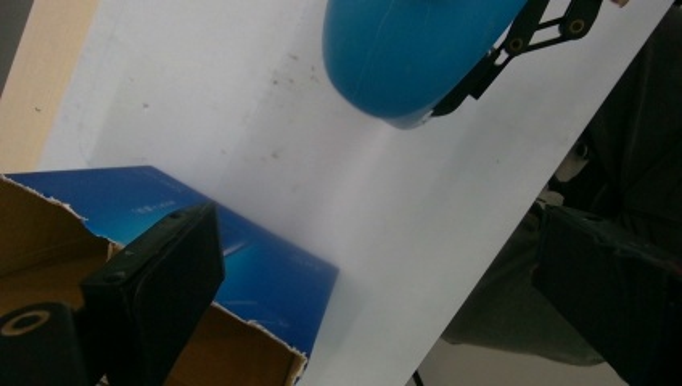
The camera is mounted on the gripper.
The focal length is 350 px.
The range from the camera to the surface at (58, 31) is 38 cm.
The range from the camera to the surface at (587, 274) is 7 cm.
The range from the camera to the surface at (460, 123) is 35 cm.
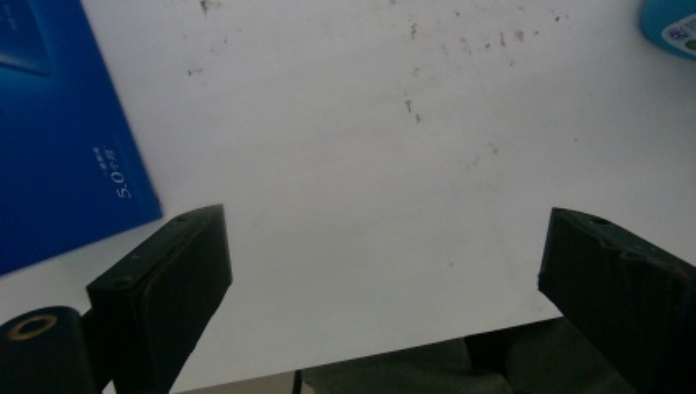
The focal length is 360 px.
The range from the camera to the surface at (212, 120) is 24 cm.
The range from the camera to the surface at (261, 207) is 25 cm.
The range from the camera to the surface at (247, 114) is 24 cm.
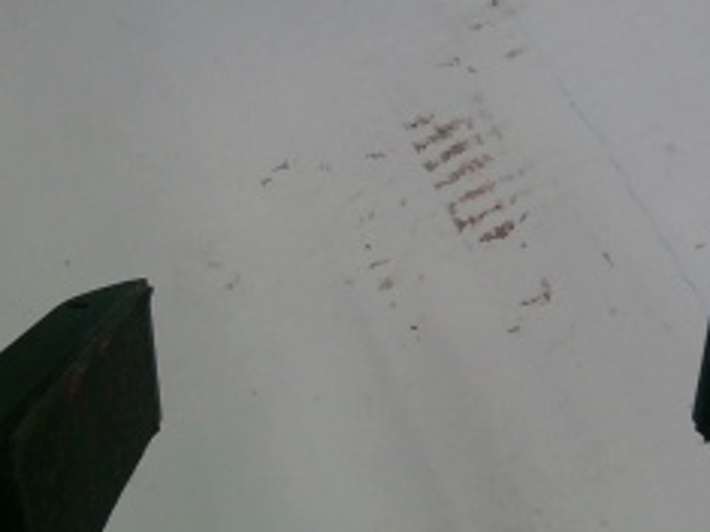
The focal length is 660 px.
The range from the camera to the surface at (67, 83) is 34 cm.
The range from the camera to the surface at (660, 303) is 27 cm.
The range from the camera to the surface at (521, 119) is 31 cm.
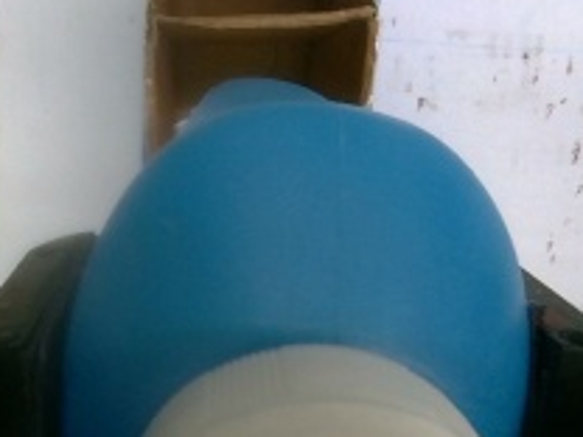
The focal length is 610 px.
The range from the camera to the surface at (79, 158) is 43 cm.
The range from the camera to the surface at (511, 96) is 45 cm.
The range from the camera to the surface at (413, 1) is 43 cm.
